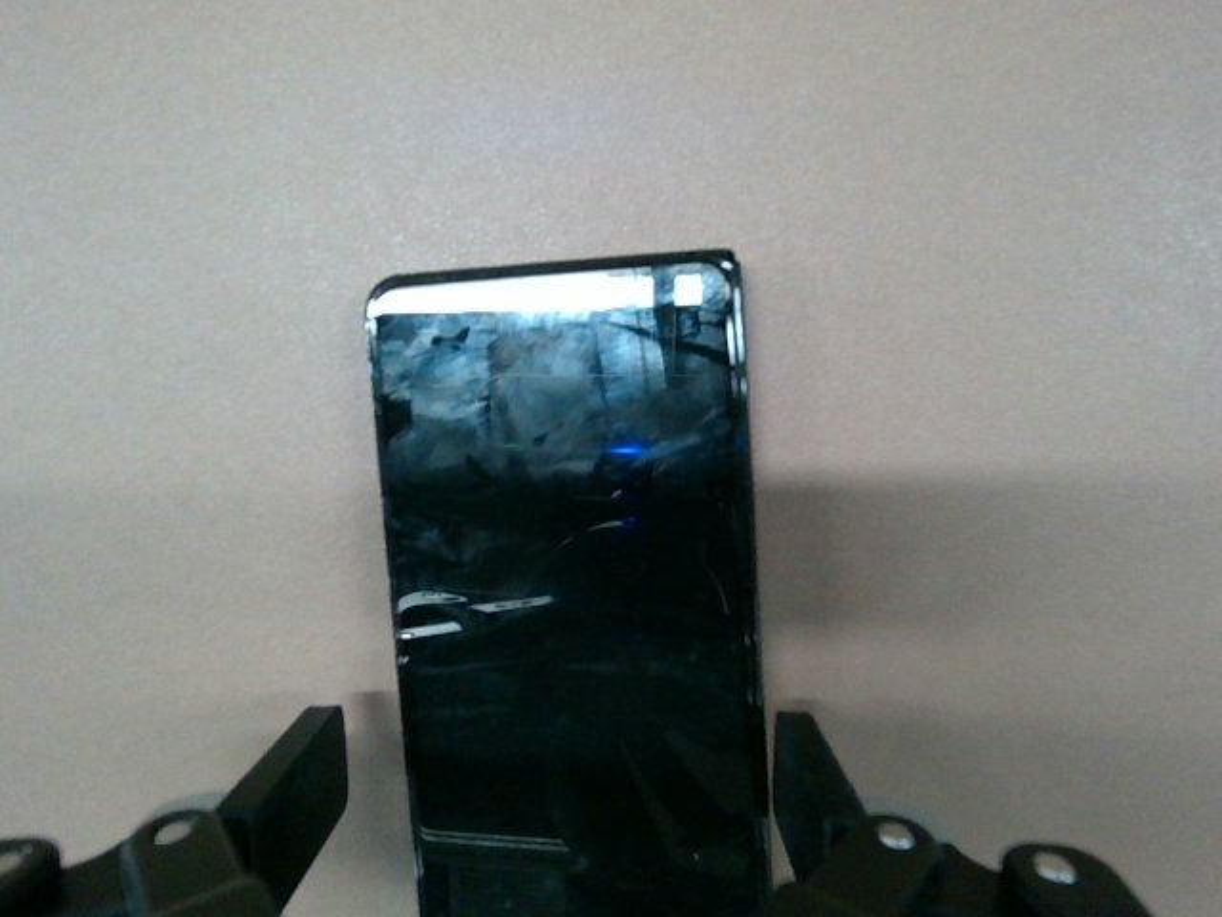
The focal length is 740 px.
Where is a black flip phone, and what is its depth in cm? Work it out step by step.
Position in the image: (562, 402)
Edge pixels: (393, 609), (752, 581)
Apparent size = sqrt((752 - 393)^2 + (609 - 581)^2) = 360 px
Physical size ≈ 7.1 cm
Depth = focal length * physical size / apparent size = 740 * 7.1 / 360 = 14.6 cm
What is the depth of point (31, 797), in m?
0.163
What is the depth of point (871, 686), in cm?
15.3
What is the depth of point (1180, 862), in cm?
15.4
